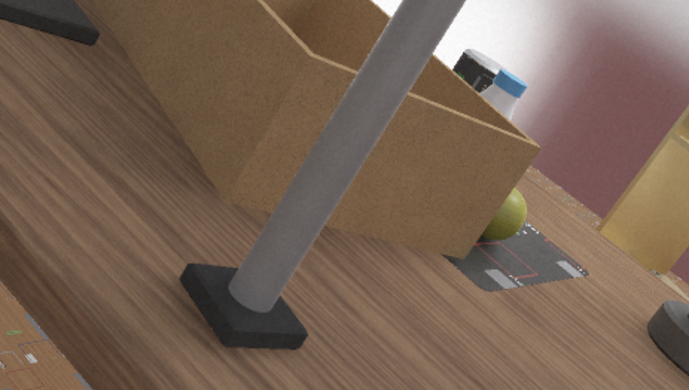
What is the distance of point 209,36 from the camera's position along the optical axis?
717 mm

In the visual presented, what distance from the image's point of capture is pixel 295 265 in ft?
1.678

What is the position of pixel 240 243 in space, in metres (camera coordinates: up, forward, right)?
(-0.032, 0.615, -0.068)

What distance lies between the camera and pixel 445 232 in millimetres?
794

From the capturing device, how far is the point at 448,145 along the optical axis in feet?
2.405

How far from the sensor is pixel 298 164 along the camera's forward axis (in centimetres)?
67.0

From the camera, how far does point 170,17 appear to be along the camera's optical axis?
76.8cm

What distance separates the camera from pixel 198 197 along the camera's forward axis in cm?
64.1

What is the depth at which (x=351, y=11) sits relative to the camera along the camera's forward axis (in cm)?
100.0

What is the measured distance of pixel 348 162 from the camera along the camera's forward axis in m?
0.485
